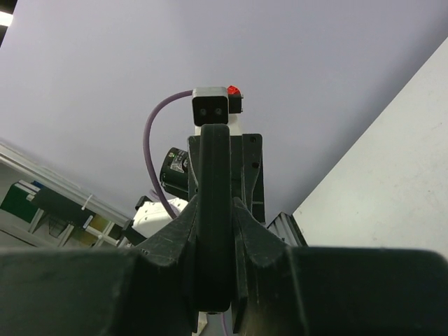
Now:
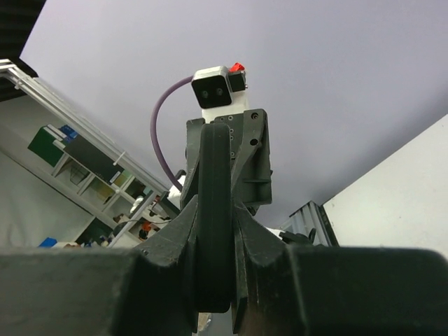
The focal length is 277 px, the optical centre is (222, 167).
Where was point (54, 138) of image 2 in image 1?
[28, 193]
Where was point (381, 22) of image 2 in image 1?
[307, 41]
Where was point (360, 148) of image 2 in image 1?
[316, 155]
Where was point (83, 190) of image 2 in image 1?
[64, 242]
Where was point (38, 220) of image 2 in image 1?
hidden
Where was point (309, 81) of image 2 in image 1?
[256, 101]
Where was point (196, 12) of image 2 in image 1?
[139, 54]
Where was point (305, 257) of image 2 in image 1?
on the gripper
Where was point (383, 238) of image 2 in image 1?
[346, 235]
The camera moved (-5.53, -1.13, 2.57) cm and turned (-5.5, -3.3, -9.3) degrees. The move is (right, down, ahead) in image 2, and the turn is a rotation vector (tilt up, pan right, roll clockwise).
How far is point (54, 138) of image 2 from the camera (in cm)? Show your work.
Same point in image 1: (28, 193)
Lens distortion: small
Corrected for the turn = (28, 193) rotated by (5.5, 3.3, 9.3) degrees = (51, 137)
Disparity in x = 51 - 54 = -3 px, too small to triangulate
Depth ≈ 245.8 cm
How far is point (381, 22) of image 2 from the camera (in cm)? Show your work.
Same point in image 1: (307, 41)
Lens distortion: small
Corrected for the turn = (307, 41) rotated by (5.5, 3.3, 9.3) degrees = (352, 22)
Disparity in x = 352 - 381 = -29 px
Pixels from centre = 352 - 222 = 130 px
Depth = (focal length × move right - pixels from centre × move ahead) / disparity = (277 × (-5.53) - 130 × 2.57) / (-29) = (-1531.81 - 334.1) / (-29) = -1865.91 / (-29) = 64.3 cm
